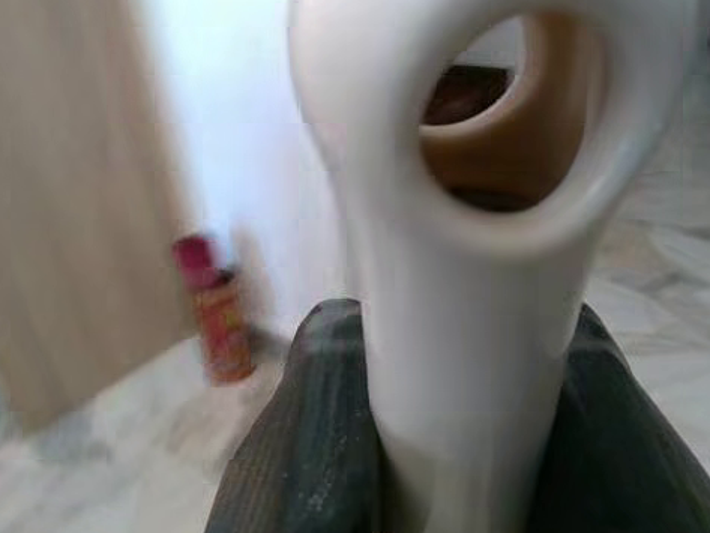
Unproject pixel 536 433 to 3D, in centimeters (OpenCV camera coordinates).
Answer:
(1.9, 1.7, 6.2)

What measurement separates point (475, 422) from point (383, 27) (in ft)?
0.128

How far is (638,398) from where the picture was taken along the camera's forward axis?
0.219 ft

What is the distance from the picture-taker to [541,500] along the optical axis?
0.067m

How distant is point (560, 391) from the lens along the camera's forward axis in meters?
0.064

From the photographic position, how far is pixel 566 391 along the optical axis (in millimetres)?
69

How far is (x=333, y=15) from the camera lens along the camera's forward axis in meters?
0.062

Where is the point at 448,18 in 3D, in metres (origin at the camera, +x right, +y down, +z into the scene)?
(0.009, -0.023, 0.058)

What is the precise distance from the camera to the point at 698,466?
0.200ft

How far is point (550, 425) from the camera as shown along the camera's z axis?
0.064 m

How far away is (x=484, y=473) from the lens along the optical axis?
62 millimetres

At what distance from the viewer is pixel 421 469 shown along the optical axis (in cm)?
6.3

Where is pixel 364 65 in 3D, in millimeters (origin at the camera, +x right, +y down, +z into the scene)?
(1, -20, 61)
